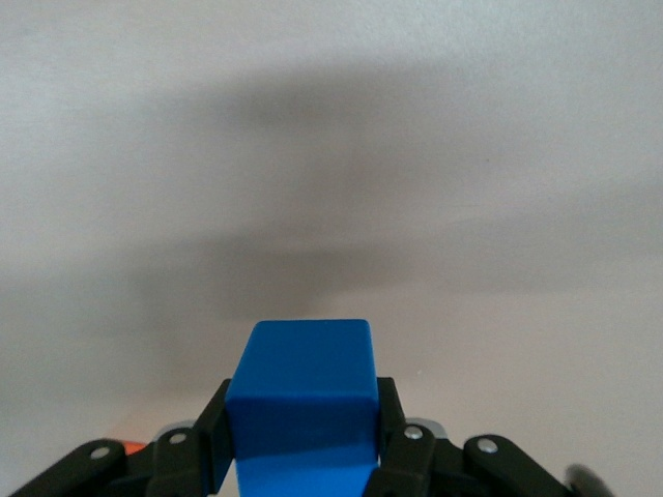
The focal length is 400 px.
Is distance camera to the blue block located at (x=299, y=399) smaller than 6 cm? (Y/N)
N

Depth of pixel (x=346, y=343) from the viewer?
16 cm

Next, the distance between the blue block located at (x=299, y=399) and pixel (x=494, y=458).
6 cm

